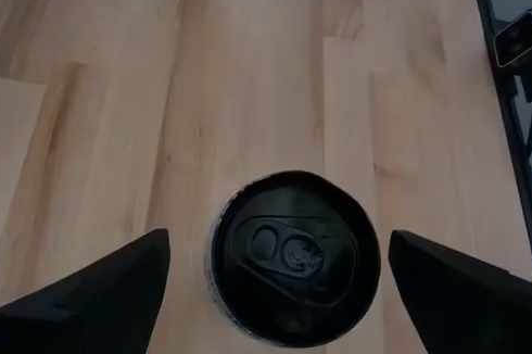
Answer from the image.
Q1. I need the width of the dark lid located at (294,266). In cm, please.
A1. 5.4 cm

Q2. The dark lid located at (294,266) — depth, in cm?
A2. 11.0 cm

